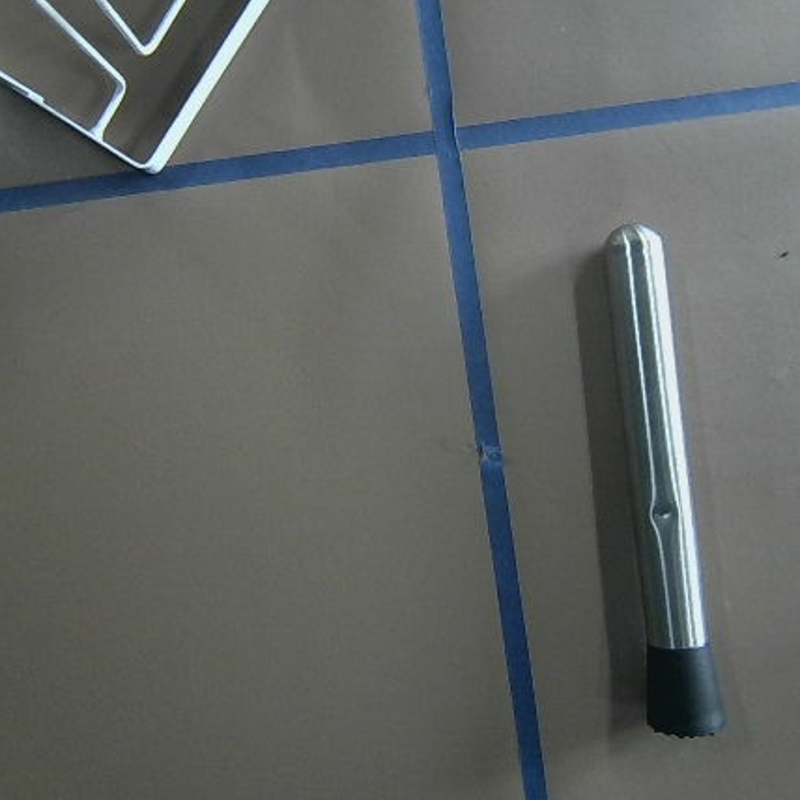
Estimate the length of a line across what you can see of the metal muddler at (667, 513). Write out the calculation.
Real size ~ 20.7 cm
Edges: (642, 227), (687, 736)
Apparent size = sqrt((687 - 642)**2 + (736 - 227)**2) = 511 px
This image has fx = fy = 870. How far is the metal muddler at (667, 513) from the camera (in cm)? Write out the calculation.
Depth = focal length * real size / apparent size = 870 * 20.7 / 511 = 35.2 cm
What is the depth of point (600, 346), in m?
0.369
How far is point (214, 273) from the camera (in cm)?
36.4
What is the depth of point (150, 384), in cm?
36.4
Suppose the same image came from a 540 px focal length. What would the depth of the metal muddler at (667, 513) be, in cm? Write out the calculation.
Depth = focal length * real size / apparent size = 540 * 20.7 / 511 = 21.9 cm
